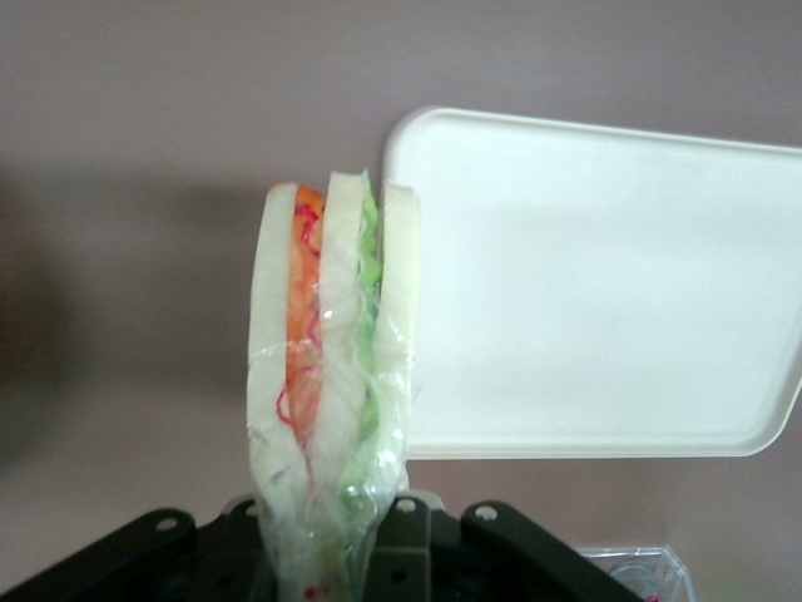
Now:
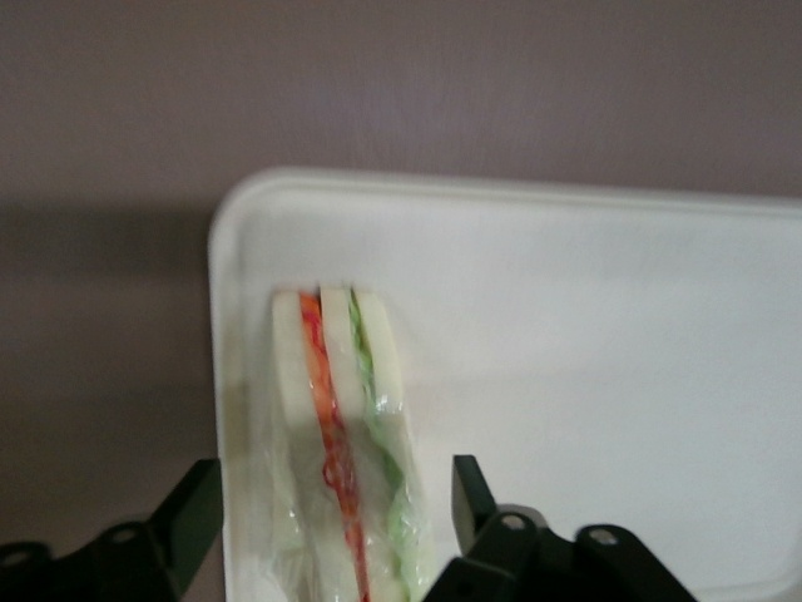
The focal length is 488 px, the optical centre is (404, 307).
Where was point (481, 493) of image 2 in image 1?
on the gripper
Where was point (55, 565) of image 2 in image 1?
on the gripper
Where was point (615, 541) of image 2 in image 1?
on the gripper
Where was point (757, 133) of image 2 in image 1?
[761, 87]
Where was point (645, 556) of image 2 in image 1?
on the gripper
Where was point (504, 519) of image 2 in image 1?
on the gripper
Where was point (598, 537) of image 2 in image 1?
on the gripper
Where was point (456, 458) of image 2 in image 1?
on the gripper
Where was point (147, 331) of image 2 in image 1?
hidden
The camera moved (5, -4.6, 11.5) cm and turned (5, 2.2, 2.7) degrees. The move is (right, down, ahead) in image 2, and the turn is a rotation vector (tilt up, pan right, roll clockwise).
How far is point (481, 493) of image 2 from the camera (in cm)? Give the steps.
In image 1: it moves with the camera, so can't triangulate
Estimated depth ≈ 12.5 cm
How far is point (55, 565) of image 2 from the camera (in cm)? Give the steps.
In image 1: it moves with the camera, so can't triangulate
Estimated depth ≈ 10.3 cm
